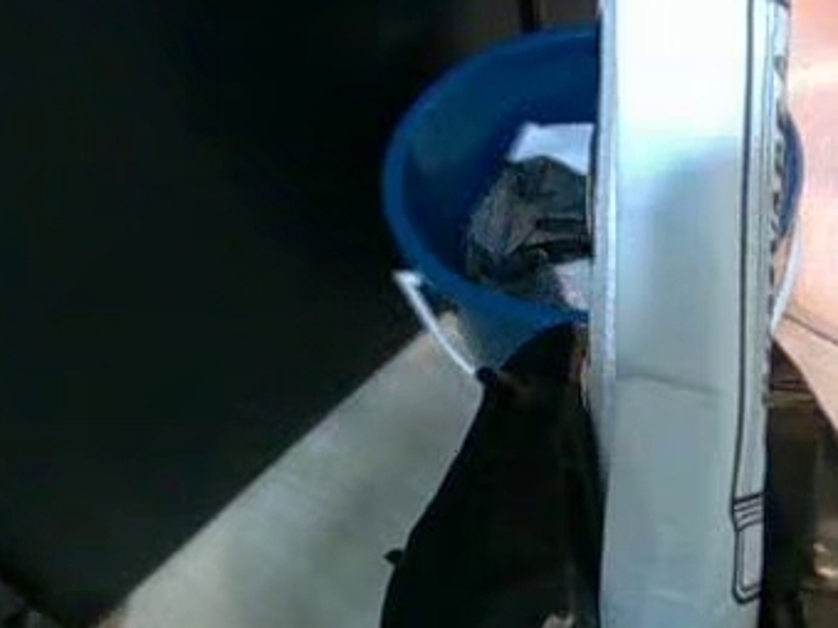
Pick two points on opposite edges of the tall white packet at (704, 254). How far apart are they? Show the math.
Actual size ≈ 1.2 cm
Opposite edges: (597, 253), (773, 255)
Size in the image = √((773 - 597)² + (255 - 253)²) = 176 px
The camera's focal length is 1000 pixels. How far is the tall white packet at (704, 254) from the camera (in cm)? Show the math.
Depth = focal length × actual size / size in the image = 1000 × 1.2 / 176 = 6.8 cm
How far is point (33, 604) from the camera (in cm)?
72.4
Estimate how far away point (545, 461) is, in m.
0.070
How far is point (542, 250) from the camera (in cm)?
71.6
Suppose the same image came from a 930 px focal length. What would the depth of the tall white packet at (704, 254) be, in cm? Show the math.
Depth = focal length × actual size / size in the image = 930 × 1.2 / 176 = 6.3 cm
